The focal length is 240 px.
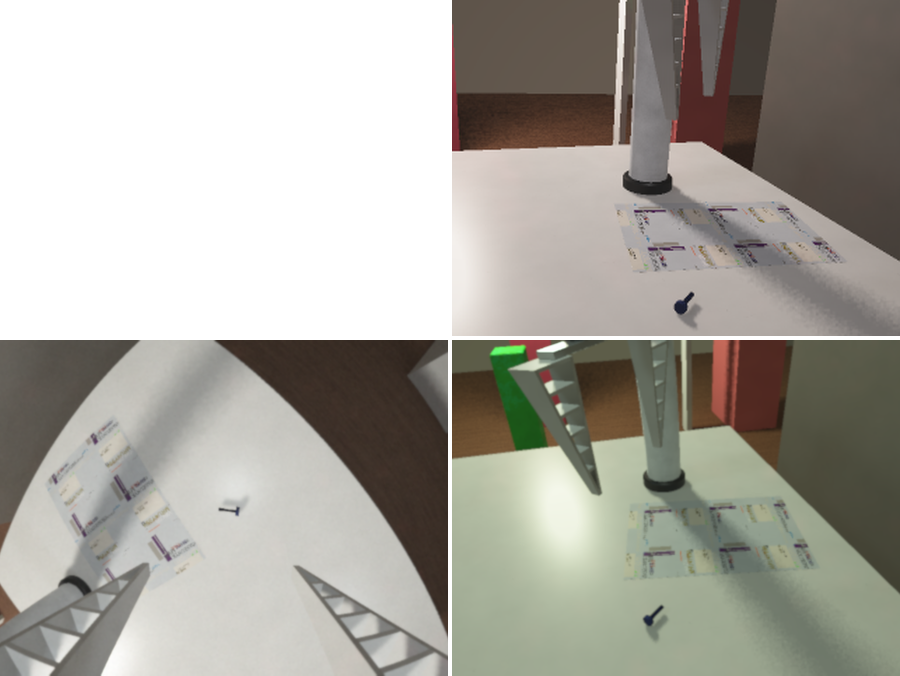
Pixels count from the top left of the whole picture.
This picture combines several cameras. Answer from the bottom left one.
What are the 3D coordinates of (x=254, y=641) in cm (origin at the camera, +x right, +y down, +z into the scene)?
(5.8, 25.1, 39.9)

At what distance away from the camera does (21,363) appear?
0.968 feet

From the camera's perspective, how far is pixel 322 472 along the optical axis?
35.5 cm

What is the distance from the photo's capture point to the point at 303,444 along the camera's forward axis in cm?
35.2

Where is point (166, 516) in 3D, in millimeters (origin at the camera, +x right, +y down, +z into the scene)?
(-93, 14, 380)

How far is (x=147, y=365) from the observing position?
0.351m

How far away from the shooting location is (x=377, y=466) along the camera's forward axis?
0.923 m

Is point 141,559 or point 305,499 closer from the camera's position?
point 305,499

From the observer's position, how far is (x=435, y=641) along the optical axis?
37.9 centimetres

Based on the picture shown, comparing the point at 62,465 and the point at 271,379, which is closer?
the point at 62,465

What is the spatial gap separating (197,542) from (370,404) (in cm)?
103.6

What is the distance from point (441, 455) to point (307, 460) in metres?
1.191

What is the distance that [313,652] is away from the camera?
0.395 m

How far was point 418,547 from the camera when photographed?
3.115 feet

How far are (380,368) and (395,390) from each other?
13.3 centimetres

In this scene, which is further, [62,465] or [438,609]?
[438,609]

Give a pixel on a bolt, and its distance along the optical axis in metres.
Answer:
[231, 510], 0.362 metres

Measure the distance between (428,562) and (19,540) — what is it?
1.726 metres
